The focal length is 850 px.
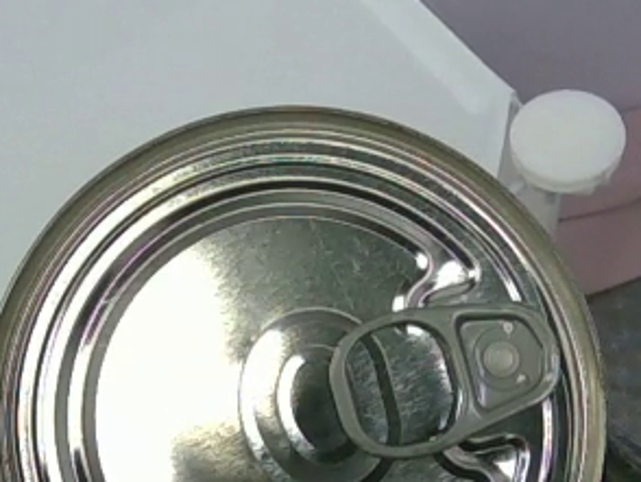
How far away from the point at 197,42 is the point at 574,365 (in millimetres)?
258

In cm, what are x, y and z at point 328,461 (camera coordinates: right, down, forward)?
(0.1, 3.0, 11.2)

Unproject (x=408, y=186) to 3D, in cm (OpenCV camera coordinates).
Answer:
(1.2, -0.7, 11.8)

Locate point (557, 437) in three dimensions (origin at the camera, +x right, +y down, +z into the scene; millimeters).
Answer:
(32, 27, 114)

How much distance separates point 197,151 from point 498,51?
1.685 ft

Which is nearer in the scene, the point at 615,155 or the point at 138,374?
the point at 138,374

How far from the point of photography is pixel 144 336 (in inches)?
4.51

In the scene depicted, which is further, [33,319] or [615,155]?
[615,155]

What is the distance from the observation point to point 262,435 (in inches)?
4.44

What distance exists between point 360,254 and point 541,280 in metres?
0.025

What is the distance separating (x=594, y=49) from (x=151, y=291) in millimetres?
524

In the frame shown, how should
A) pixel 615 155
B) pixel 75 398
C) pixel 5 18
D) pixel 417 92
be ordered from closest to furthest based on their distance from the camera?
1. pixel 75 398
2. pixel 615 155
3. pixel 417 92
4. pixel 5 18

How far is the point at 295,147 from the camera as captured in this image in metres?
0.118

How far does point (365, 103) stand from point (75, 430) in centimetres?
21.6

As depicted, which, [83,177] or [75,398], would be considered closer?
[75,398]

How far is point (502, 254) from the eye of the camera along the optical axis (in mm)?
118

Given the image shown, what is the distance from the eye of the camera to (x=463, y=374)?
0.113 metres

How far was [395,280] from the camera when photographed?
0.118 meters

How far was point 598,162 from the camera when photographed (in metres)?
0.269

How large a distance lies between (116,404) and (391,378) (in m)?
0.037

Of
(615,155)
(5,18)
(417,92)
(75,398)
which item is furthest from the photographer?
(5,18)

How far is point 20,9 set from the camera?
0.371m

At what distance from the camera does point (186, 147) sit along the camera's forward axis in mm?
117
